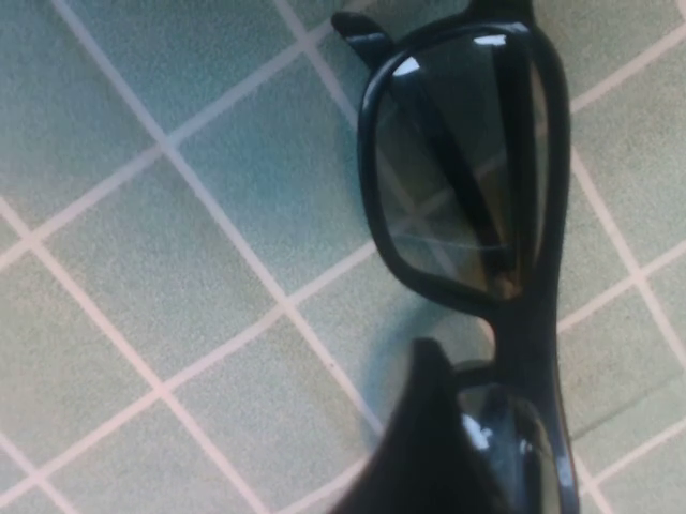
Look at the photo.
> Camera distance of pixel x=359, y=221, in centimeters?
About 17.2 cm from the camera.
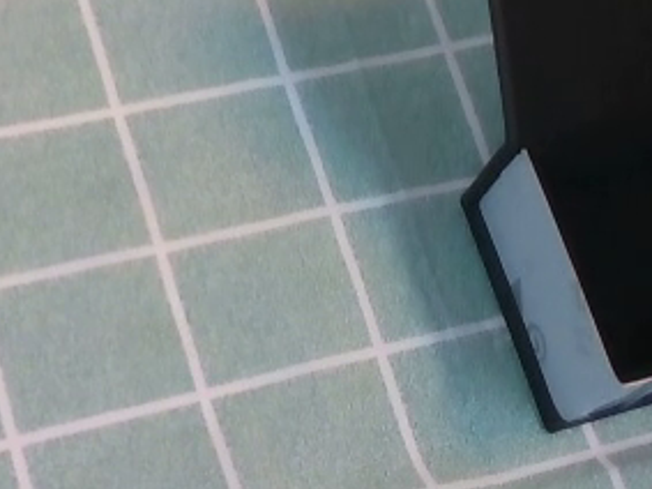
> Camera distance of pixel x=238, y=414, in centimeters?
About 33.2 cm from the camera.
